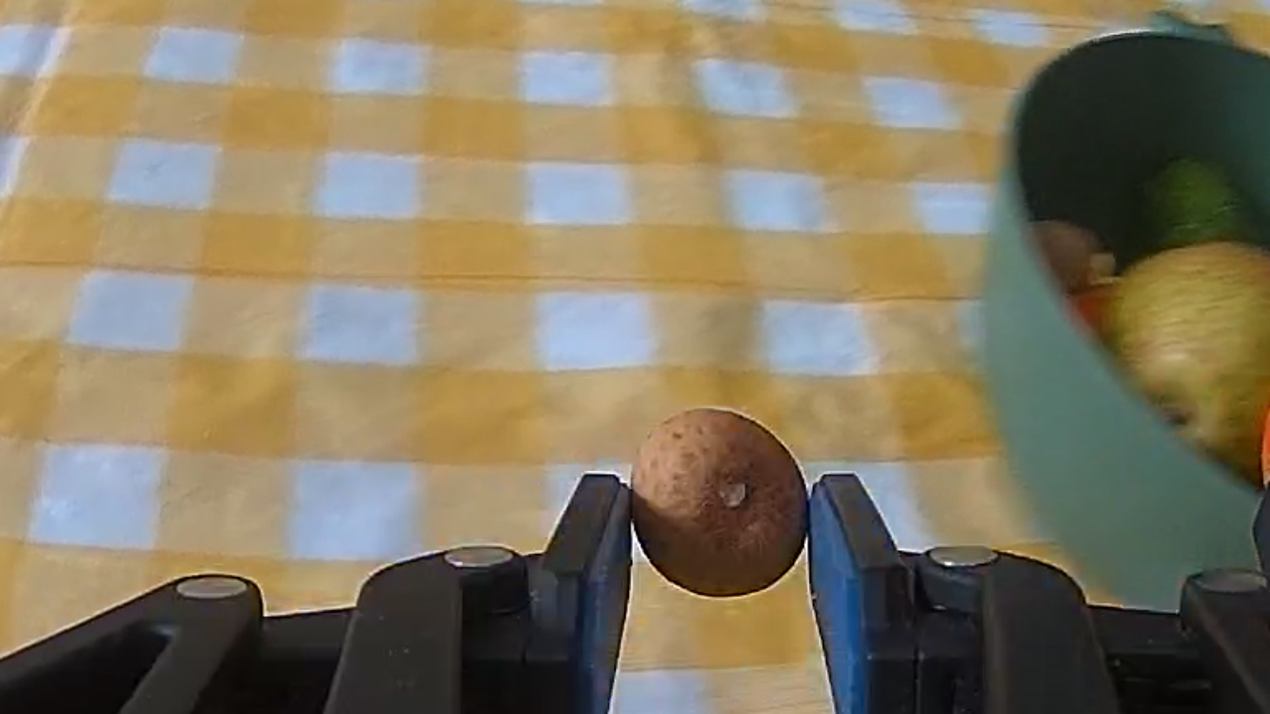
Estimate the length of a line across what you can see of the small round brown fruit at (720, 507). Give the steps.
Physical size ≈ 2.4 cm
Edge pixels: (720, 409), (720, 599)
Apparent size = 599 - 409 = 190 px
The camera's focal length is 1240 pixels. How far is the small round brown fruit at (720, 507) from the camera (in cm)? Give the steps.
Distance = focal length * physical size / apparent size = 1240 * 2.4 / 190 = 15.7 cm
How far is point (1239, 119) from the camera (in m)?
0.368
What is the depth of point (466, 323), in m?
0.317
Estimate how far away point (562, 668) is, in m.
0.099
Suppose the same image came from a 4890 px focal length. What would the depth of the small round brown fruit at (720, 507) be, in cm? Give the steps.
Distance = focal length * physical size / apparent size = 4890 * 2.4 / 190 = 61.8 cm
